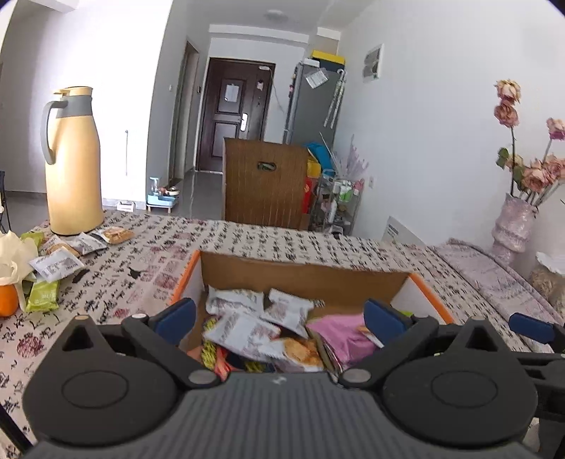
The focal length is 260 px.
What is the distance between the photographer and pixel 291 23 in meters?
2.987

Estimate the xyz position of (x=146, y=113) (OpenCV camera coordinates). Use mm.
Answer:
(-1298, -1184, 2127)

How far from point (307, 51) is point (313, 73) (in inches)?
56.89

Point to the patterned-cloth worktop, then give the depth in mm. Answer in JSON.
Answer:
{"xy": [148, 260], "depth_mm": 413}

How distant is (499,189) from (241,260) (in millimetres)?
962

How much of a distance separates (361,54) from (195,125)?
9.440 feet

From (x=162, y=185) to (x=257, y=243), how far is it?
2932mm

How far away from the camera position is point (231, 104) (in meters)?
4.111

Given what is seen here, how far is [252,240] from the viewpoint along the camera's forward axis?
1.829 feet

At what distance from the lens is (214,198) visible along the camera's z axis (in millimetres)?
3161

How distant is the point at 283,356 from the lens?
0.692ft

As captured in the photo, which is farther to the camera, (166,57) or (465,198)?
(166,57)

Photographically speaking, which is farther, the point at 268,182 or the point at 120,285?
the point at 268,182

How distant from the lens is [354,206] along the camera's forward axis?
2.054 metres

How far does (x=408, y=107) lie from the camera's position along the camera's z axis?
1358 mm

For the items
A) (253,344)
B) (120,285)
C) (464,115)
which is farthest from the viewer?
(464,115)

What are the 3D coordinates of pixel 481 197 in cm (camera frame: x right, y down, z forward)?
(79.9, -15.1, 81.6)

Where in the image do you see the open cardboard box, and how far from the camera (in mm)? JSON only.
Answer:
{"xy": [304, 272], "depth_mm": 361}

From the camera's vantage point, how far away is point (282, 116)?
4.238m
